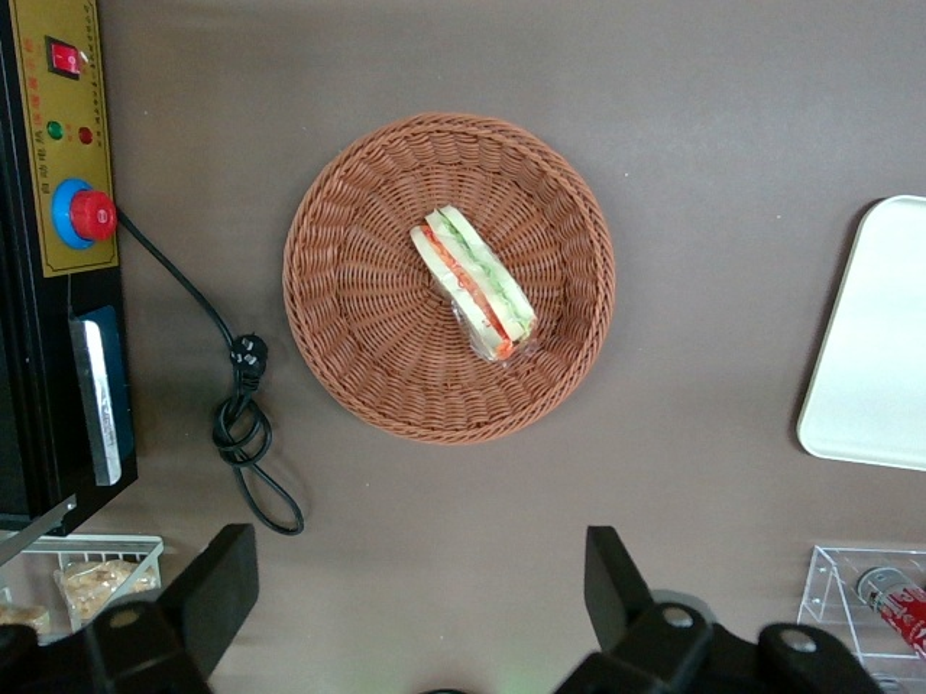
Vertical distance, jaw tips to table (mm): 403
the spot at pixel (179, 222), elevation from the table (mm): 0
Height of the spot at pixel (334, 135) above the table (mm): 0
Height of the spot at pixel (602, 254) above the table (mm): 56
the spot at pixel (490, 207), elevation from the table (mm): 16
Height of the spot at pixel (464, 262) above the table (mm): 77
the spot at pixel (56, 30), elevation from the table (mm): 61
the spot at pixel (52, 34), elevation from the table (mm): 65
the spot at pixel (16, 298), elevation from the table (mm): 127
